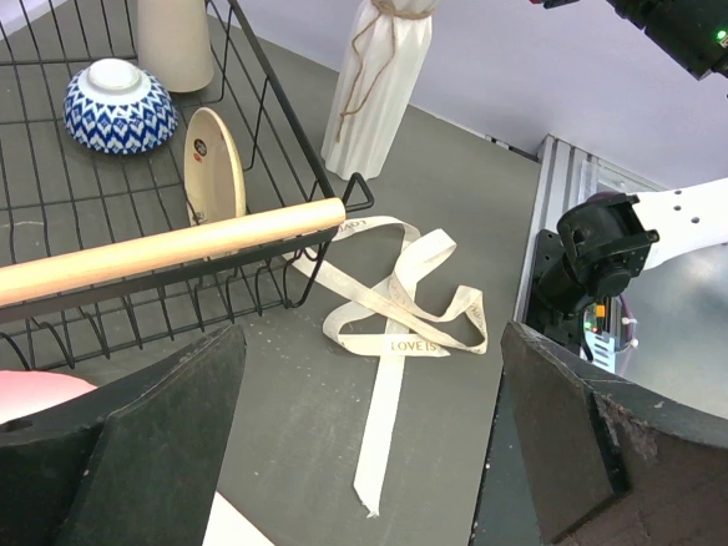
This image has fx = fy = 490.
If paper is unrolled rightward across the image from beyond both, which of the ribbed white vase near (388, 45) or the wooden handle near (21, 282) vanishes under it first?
the wooden handle
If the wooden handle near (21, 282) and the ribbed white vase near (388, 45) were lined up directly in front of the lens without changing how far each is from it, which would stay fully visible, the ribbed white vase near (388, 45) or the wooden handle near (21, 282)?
the wooden handle
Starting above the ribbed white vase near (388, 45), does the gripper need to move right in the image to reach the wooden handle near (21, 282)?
no
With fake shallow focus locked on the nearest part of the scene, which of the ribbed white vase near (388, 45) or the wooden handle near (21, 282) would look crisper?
the wooden handle
